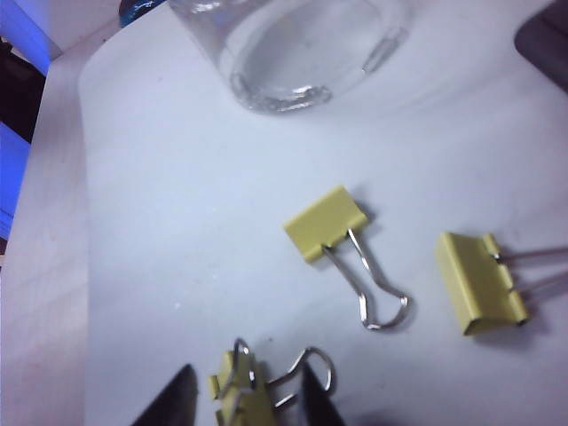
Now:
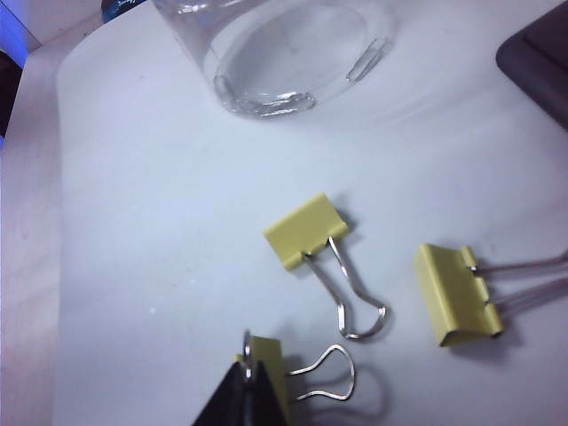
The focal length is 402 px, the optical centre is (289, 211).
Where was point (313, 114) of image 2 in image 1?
[328, 107]
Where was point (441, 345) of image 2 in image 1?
[465, 334]
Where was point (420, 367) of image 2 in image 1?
[443, 357]
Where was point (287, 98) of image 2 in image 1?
[302, 93]
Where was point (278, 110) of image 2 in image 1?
[294, 105]
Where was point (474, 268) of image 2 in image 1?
[497, 256]
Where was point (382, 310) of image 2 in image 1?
[404, 300]
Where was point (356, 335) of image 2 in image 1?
[378, 326]
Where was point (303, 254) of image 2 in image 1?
[323, 246]
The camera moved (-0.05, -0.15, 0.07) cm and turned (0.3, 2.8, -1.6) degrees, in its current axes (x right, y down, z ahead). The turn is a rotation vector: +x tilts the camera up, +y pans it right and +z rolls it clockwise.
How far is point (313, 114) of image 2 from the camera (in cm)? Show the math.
Match in image 1: (328, 107)
Lens distortion: small
With the camera's turn undone = (328, 107) rotated by (-0.3, -2.8, 1.6) degrees = (311, 110)
Shift in y = 110 − 114 = -4 px, too small to triangulate
Estimated depth ≈ 18.0 cm
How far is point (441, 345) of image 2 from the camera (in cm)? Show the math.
Match in image 1: (465, 334)
Lens distortion: small
With the camera's turn undone = (465, 334) rotated by (-0.3, -2.8, 1.6) degrees = (439, 338)
Shift in y = 338 − 345 = -7 px, too small to triangulate
Estimated depth ≈ 10.6 cm
